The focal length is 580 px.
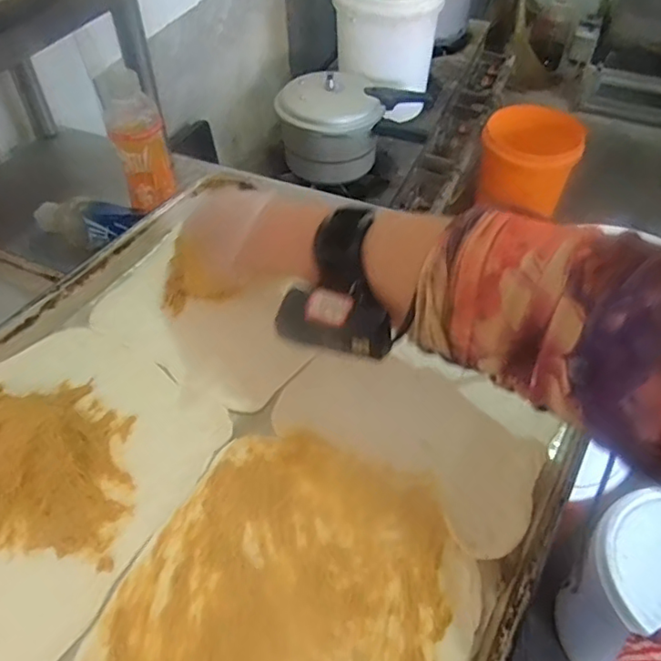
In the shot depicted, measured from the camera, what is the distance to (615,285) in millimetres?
264

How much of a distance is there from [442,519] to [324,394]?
0.385 feet

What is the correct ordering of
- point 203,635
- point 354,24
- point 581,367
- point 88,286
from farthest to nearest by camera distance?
point 354,24, point 88,286, point 203,635, point 581,367

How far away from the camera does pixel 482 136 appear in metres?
1.905

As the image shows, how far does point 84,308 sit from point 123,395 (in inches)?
3.86

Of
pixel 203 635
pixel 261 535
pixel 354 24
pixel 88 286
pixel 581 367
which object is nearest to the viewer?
pixel 581 367

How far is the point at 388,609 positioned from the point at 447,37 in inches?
82.36

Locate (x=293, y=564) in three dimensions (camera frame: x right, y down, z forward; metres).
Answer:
(-0.022, 0.140, 0.345)

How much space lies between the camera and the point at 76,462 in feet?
1.234

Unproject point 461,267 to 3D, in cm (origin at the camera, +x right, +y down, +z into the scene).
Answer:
(7.0, -3.4, 30.8)

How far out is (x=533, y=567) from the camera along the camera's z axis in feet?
1.055

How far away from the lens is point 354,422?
15.69 inches

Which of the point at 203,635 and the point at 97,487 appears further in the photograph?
the point at 97,487

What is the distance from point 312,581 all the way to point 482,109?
2.014 m

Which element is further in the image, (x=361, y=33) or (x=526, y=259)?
(x=361, y=33)

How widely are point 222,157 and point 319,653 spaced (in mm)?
1434

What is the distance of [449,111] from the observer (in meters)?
1.939

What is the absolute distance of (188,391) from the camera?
42.2 cm

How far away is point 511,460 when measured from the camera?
0.390 metres

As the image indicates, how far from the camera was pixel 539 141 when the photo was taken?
1.839 metres

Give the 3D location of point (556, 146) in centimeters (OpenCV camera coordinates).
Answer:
(72.2, -58.8, 183.5)

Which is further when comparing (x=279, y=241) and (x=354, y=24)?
(x=354, y=24)

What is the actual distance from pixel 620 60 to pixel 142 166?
245.7 cm
